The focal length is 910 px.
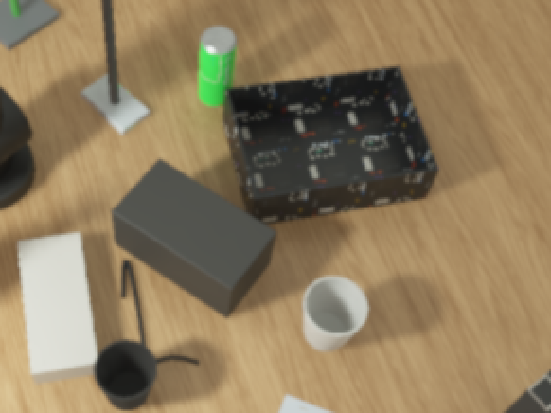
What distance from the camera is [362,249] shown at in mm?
1333

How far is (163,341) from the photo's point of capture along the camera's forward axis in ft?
4.023

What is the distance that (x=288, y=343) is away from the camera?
124.4 centimetres

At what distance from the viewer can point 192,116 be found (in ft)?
4.667

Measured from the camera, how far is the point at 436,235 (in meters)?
1.358

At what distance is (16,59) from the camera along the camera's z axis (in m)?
1.443

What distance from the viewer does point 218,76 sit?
1368mm

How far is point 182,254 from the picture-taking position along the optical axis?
1190mm
